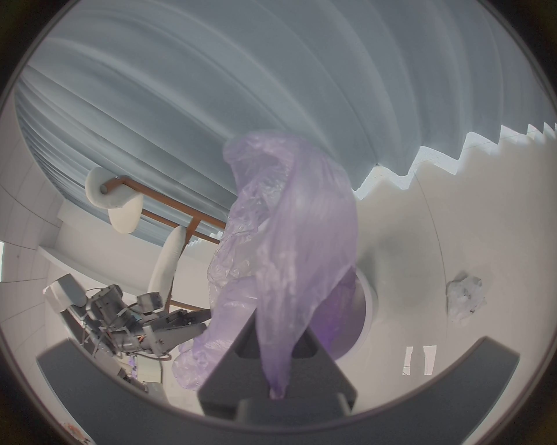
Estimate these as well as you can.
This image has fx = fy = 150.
range offset the surface at <221, 147> behind the surface at <190, 107>	8 inches
the surface at <394, 298> observed depth	12 inches
measured depth of the surface at <222, 96>	12 inches
estimated depth of the surface at <202, 216>	19 inches
